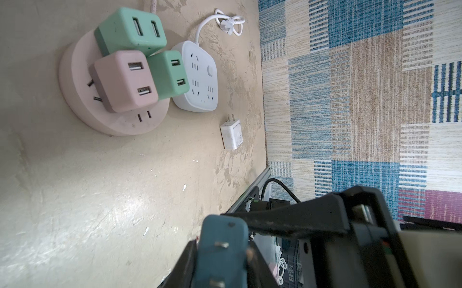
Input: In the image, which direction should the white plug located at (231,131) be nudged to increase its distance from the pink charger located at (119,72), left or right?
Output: right
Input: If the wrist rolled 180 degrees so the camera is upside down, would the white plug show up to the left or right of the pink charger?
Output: left
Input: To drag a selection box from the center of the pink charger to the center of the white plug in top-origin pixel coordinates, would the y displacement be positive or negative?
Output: positive
